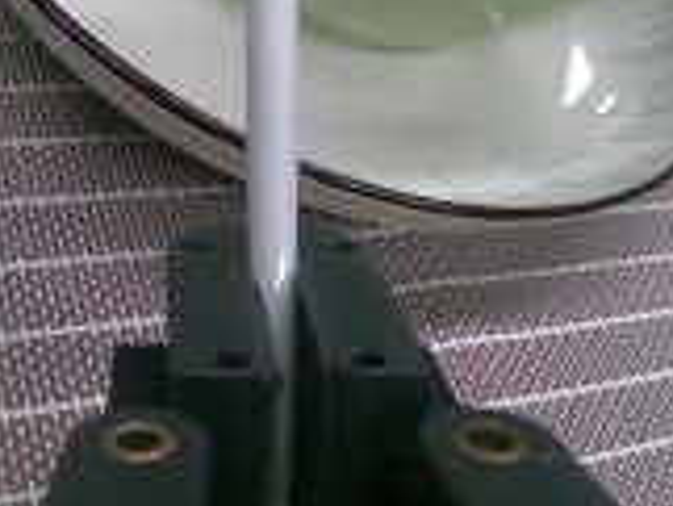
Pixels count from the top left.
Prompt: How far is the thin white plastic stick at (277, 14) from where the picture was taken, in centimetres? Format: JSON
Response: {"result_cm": 8.7}

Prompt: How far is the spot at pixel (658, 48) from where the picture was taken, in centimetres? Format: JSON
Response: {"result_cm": 21.9}

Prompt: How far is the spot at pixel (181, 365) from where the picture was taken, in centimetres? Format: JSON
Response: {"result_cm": 7.7}

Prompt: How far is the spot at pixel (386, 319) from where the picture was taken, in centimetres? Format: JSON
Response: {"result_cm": 8.7}

